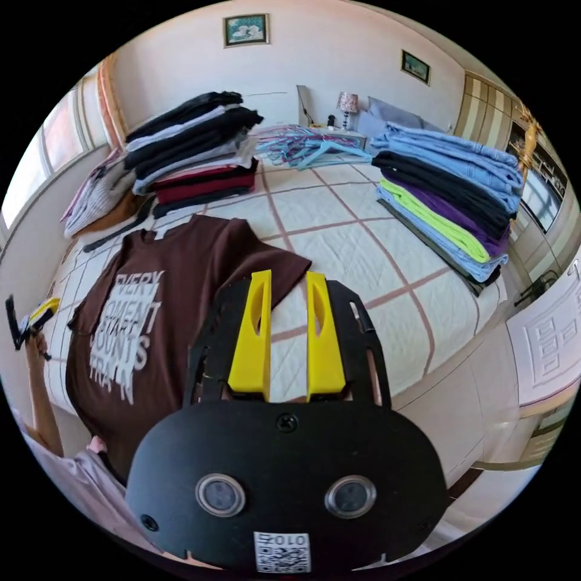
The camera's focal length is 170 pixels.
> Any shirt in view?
yes
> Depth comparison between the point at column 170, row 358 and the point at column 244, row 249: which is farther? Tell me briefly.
the point at column 244, row 249
